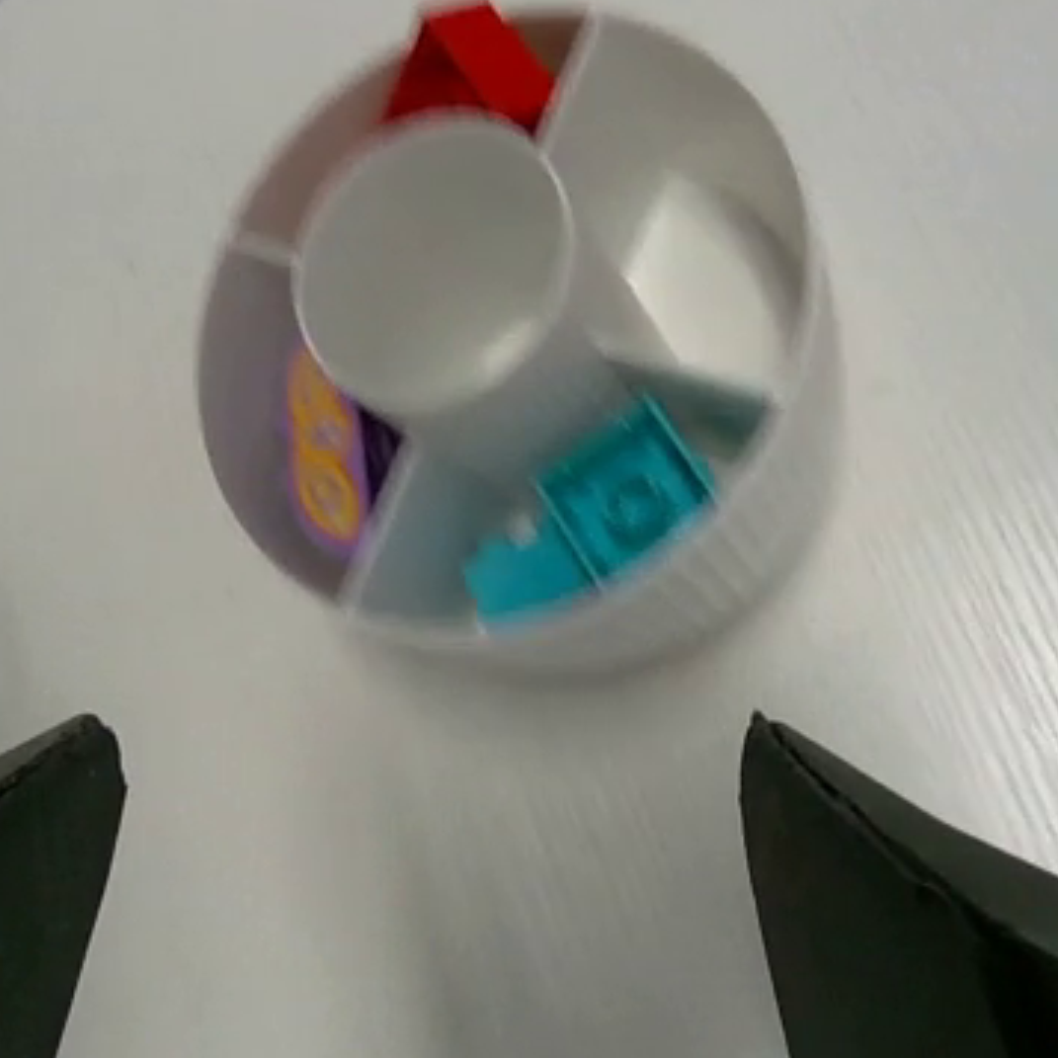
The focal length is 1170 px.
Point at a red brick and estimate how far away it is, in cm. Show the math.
Location: (466, 60)
Opposite edges: (408, 59), (547, 67)
Size in the image = √((547 - 408)² + (67 - 59)²) = 139 px
True size ≈ 3.2 cm
Depth = focal length · true size / size in the image = 1170 · 3.2 / 139 = 26.9 cm
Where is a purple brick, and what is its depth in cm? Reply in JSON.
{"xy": [327, 451], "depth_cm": 27.0}
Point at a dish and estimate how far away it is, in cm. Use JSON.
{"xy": [727, 573], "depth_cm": 26.2}
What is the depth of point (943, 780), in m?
0.292
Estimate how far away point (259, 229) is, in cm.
29.0
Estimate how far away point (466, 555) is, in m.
0.285
